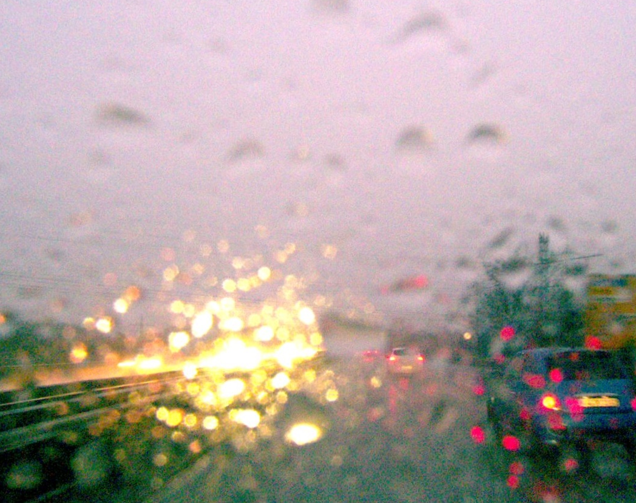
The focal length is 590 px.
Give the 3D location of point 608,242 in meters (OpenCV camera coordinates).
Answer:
(12.17, -0.35, 24.08)

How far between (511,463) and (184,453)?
4.54 meters

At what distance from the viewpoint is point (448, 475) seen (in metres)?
6.63

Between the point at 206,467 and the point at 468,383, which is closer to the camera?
the point at 206,467

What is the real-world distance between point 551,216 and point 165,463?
74.5 ft

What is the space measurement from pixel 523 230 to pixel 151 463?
22444 millimetres

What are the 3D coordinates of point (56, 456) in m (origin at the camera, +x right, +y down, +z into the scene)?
(-2.56, 1.99, 5.75)

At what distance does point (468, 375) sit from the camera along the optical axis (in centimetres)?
5215

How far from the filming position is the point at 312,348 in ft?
174

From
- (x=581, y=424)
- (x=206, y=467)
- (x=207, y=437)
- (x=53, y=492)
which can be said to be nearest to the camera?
(x=53, y=492)

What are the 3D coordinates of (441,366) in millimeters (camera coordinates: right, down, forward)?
(11523, 10407, 52764)

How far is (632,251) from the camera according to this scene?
25.0 m

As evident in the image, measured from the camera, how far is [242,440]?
945 cm

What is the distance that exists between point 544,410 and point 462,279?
4796 cm

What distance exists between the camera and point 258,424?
11.5 metres

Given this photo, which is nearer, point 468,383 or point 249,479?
point 249,479

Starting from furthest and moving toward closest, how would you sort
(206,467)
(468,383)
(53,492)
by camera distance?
(468,383) > (206,467) > (53,492)

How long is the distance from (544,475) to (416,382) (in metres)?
20.6

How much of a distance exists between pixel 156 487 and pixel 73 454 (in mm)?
929

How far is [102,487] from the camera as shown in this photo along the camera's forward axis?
655 centimetres

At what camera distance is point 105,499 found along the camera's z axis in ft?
19.7

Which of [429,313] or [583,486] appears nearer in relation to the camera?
[583,486]

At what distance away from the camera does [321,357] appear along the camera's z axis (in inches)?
2096
